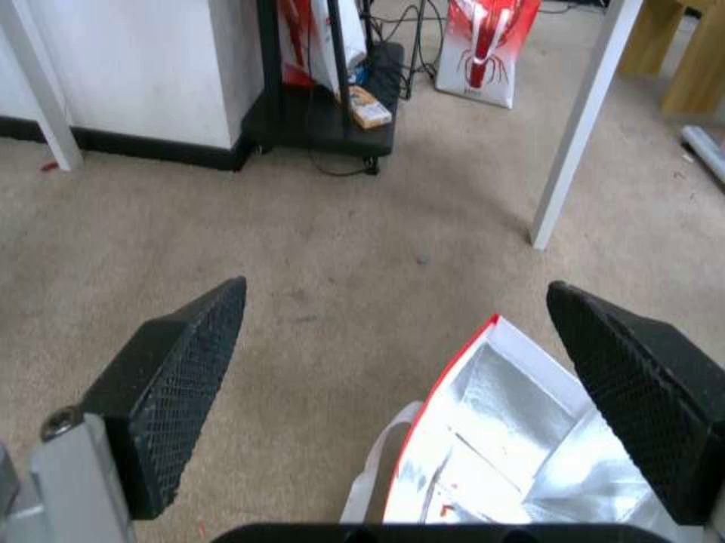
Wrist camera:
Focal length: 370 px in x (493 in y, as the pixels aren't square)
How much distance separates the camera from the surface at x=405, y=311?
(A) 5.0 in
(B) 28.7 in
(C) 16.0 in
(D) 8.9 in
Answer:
(B) 28.7 in
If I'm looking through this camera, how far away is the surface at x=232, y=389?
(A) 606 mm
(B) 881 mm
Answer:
(A) 606 mm
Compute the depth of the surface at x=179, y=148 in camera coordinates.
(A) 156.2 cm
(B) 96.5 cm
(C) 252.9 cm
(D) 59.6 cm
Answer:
(B) 96.5 cm
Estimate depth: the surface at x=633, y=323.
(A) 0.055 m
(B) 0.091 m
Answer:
(B) 0.091 m
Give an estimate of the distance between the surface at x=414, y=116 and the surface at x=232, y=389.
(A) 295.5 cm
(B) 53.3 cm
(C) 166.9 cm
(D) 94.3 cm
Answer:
(D) 94.3 cm
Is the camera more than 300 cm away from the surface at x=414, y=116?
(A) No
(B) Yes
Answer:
(A) No
